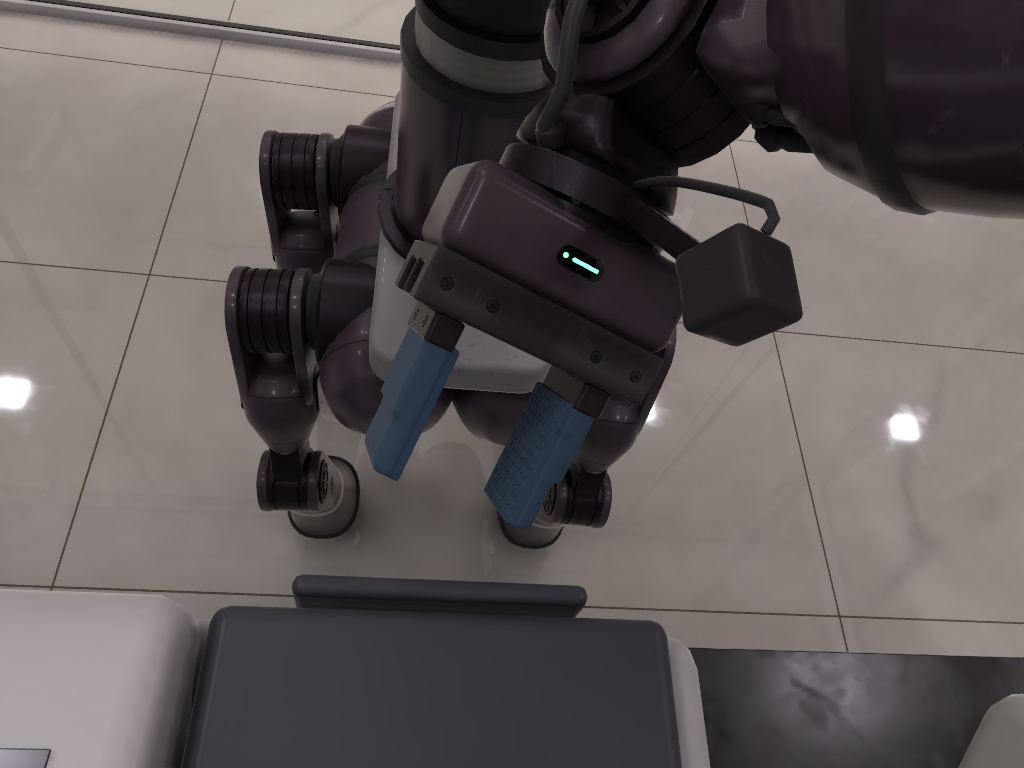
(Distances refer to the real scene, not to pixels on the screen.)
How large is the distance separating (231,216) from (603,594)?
104.4cm

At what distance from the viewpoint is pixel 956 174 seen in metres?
0.203

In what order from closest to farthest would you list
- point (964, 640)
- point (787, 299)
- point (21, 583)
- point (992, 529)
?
point (787, 299) < point (21, 583) < point (964, 640) < point (992, 529)

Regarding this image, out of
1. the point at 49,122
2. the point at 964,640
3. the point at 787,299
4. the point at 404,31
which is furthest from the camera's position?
the point at 49,122

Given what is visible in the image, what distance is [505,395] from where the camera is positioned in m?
0.821

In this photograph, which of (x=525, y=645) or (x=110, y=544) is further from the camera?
(x=110, y=544)

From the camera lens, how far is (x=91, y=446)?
128.0 cm

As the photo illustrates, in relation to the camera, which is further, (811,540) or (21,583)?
(811,540)

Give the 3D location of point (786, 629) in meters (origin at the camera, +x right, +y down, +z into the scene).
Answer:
(0.460, 0.411, 1.301)

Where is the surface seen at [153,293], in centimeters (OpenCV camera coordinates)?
(-67.2, -17.0, 145.7)

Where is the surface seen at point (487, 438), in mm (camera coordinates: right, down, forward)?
(-27, 61, 871)

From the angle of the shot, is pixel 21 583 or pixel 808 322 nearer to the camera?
pixel 21 583

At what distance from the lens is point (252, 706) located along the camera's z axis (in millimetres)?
253

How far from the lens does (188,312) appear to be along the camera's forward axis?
1447 millimetres

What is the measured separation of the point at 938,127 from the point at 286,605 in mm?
1171

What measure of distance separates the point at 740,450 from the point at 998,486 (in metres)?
0.530

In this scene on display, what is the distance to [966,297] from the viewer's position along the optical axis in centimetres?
179.9

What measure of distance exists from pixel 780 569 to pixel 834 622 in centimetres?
11.9

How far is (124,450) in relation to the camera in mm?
1285

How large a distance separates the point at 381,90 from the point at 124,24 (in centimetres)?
61.9

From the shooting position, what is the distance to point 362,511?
1294 millimetres

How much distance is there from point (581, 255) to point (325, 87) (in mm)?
1760

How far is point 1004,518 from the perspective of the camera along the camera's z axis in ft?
4.883
